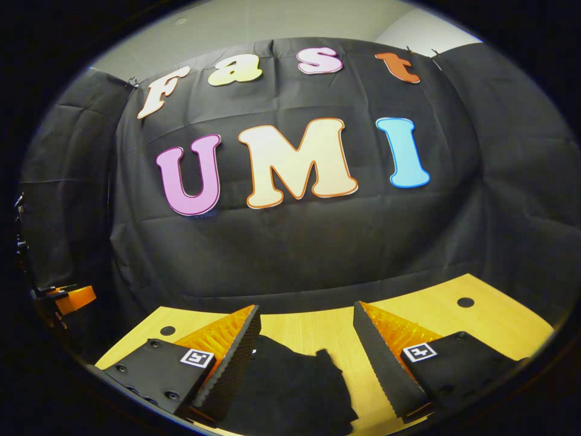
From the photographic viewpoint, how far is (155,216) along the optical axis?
0.646m

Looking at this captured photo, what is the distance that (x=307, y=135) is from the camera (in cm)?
59.4

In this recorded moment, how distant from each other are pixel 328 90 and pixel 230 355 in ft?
2.671

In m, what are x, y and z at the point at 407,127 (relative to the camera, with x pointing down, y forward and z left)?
(-0.387, 0.566, -0.411)

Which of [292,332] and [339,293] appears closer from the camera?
[292,332]

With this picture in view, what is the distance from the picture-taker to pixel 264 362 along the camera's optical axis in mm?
291

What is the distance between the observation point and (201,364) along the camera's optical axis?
5.2 centimetres

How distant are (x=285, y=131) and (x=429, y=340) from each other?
672 mm

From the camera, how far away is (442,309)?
1.112 ft

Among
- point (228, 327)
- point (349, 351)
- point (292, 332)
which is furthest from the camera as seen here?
point (292, 332)

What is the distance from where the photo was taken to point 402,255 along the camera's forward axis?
616 mm

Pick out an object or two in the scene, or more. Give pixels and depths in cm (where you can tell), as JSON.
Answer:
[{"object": "garment", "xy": [289, 387]}, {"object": "wooden table", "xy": [316, 330], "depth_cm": 39.7}]

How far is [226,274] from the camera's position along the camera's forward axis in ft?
2.158

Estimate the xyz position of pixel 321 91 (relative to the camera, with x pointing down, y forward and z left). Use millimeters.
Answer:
(-532, 586, -104)

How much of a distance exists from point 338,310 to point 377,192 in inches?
16.69

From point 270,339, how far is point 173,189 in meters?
0.637

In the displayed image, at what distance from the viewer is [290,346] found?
34.9 centimetres

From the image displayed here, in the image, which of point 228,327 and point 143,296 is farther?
point 143,296
